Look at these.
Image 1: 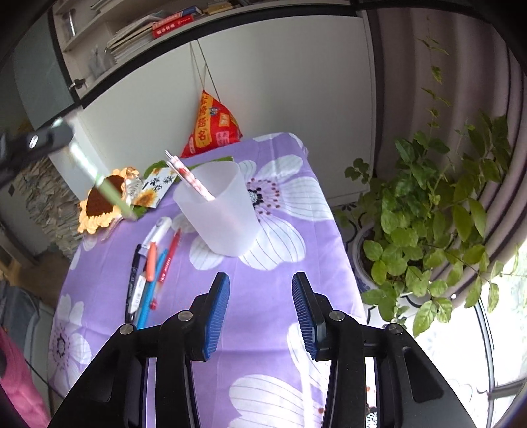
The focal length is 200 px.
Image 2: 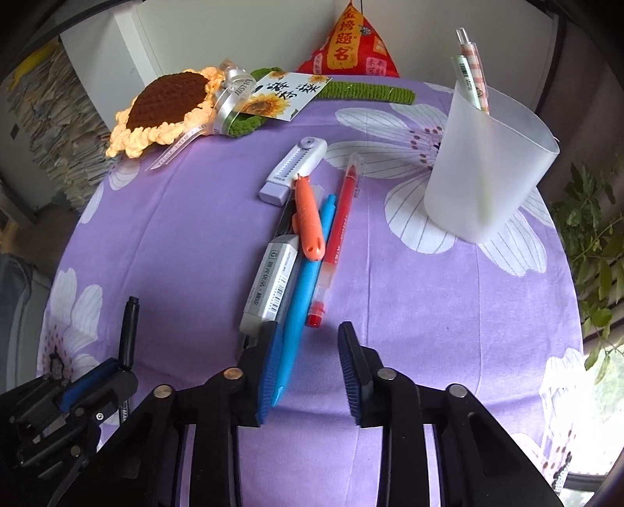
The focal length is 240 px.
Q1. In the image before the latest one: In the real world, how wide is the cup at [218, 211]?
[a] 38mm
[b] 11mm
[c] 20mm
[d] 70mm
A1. d

